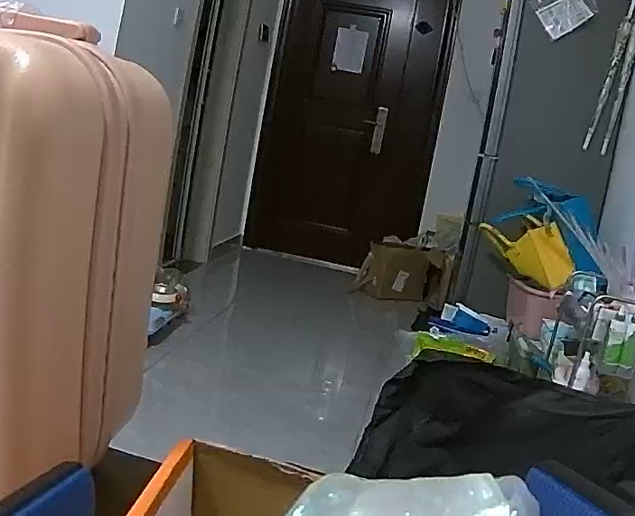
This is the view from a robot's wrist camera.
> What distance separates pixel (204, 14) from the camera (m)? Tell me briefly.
3.36m.
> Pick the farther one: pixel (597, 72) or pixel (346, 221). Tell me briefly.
Pixel (346, 221), I'd say.
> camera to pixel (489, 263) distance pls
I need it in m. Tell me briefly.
Around 2.70m.
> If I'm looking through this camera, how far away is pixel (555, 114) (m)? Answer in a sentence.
Pixel (555, 114) sits about 2.59m away.
